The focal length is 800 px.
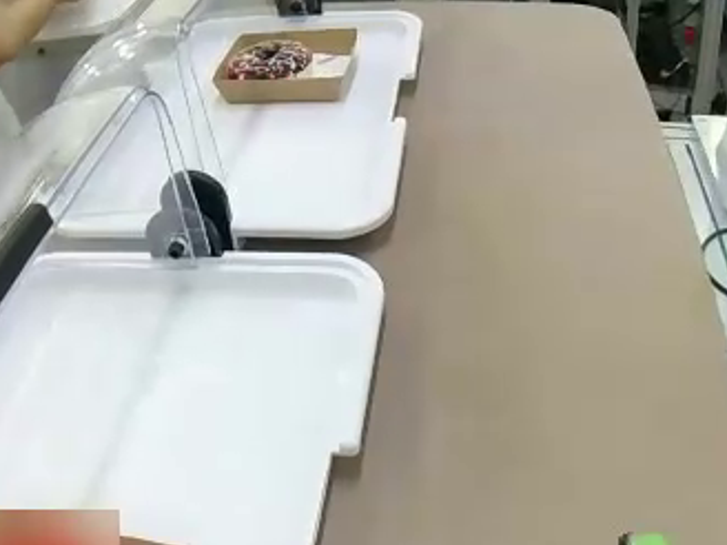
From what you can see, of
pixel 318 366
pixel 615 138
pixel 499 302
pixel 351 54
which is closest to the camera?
pixel 318 366

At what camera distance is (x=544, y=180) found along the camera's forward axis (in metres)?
0.707

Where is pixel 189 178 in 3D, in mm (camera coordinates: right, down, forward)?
(-129, -71, 587)

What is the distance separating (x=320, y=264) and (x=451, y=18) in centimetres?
54.3

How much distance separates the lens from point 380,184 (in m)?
0.663

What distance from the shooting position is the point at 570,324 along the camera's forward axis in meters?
0.564

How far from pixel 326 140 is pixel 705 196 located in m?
0.486

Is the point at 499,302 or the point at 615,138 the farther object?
the point at 615,138

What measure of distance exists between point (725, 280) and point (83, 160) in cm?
67.1

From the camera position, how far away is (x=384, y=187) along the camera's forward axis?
661mm

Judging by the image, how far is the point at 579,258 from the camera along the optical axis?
2.035 feet

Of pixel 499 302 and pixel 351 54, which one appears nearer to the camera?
pixel 499 302

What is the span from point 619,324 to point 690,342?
0.054m

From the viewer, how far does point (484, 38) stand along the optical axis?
95.1 cm

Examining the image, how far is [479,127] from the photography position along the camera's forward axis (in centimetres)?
78.3

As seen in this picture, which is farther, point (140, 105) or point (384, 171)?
point (384, 171)

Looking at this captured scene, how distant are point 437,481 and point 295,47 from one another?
0.550 meters

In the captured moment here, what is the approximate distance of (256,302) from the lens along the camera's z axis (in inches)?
22.92

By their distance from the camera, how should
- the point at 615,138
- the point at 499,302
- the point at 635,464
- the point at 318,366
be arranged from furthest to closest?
the point at 615,138 > the point at 499,302 > the point at 318,366 > the point at 635,464

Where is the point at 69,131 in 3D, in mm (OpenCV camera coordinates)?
(-174, -86, 455)

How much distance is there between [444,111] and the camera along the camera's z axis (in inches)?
31.81

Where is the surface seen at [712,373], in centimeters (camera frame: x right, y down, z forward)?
(24.3, 6.6, 52.1)

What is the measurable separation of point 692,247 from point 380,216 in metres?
0.259
